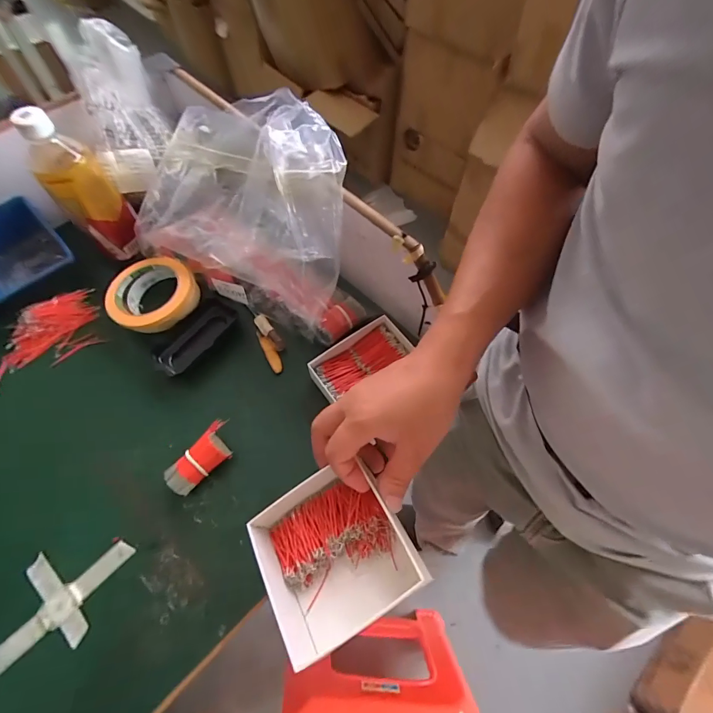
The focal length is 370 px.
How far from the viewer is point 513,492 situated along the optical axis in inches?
18.23

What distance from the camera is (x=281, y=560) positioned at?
0.324 metres

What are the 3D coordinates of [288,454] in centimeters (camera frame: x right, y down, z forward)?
(-7.7, 11.2, 42.6)

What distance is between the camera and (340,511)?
326 mm

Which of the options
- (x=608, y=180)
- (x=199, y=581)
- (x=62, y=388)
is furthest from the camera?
(x=62, y=388)

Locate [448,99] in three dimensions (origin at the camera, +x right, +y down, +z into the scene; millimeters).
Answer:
(288, -806, 1174)

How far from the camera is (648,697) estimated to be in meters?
0.882

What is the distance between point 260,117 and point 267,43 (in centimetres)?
131.4

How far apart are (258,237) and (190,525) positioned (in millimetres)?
316

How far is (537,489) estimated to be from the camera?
395mm

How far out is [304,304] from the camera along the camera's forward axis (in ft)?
1.485

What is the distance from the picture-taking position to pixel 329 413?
318mm

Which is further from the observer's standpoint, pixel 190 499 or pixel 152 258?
pixel 152 258

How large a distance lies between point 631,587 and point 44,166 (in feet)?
2.491

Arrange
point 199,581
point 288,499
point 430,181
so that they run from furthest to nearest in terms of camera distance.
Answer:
point 430,181, point 199,581, point 288,499

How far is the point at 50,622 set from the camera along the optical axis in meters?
0.342

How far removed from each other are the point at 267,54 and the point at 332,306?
59.01 inches

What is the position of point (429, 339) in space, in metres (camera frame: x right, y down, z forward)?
(0.060, -0.014, 0.310)

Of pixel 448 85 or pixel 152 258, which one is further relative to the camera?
pixel 448 85

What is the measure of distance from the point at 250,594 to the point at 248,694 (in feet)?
2.864

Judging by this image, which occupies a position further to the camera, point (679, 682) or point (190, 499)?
point (679, 682)

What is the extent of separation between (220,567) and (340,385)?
0.219 m

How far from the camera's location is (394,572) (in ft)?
0.989
